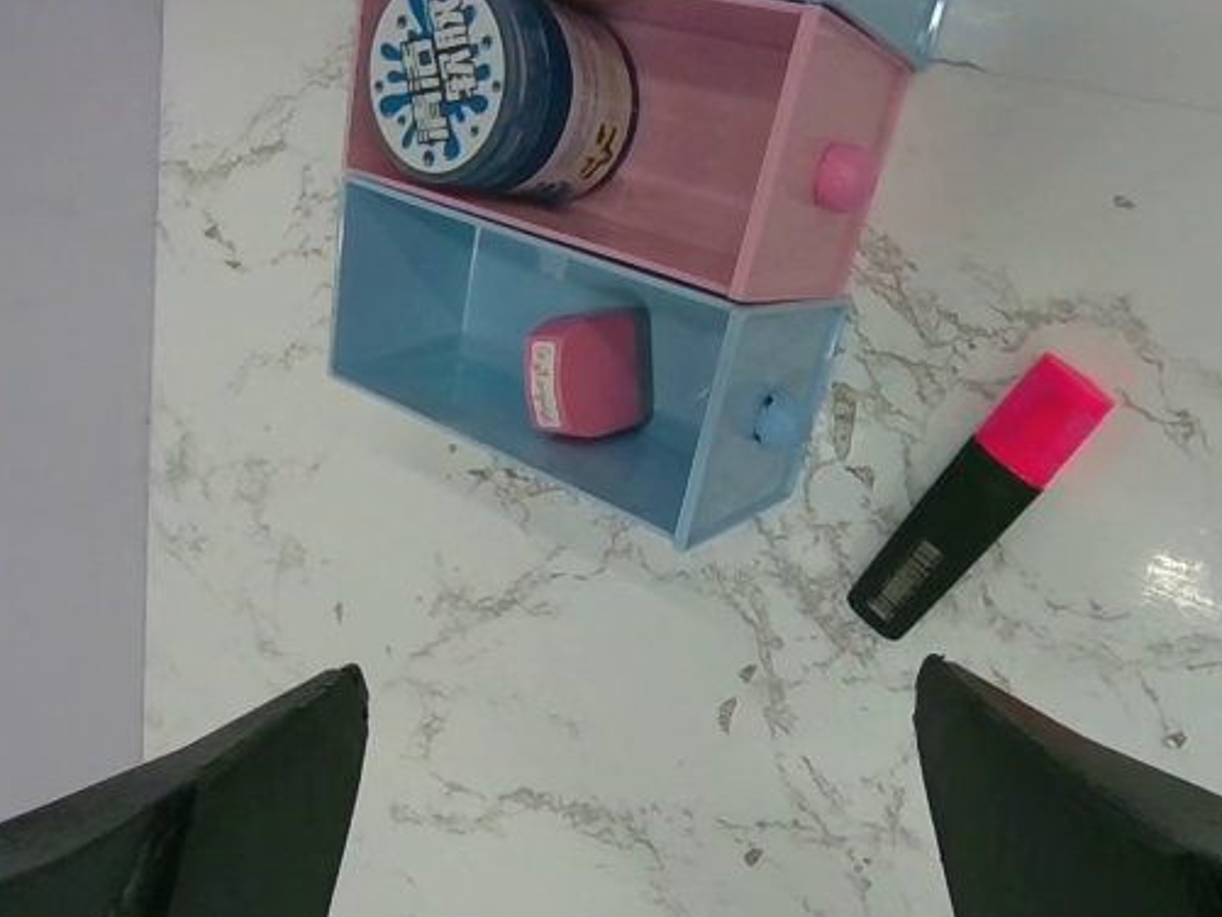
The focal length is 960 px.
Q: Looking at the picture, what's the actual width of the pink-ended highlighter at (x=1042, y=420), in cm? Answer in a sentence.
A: Side to side, the width of the pink-ended highlighter at (x=1042, y=420) is about 2.5 cm.
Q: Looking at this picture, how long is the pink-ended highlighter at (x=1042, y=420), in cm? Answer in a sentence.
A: A ruler laid along the pink-ended highlighter at (x=1042, y=420) would read about 10.4 cm.
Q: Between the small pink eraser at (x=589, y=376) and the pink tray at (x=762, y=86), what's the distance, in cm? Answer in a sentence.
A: The estimated distance from the pink tray at (x=762, y=86) to the small pink eraser at (x=589, y=376) is 11.3 cm.
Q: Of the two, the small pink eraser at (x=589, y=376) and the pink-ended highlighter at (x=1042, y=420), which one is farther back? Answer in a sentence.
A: In terms of distance to the camera, between the small pink eraser at (x=589, y=376) and the pink-ended highlighter at (x=1042, y=420) the larger belongs to the small pink eraser.
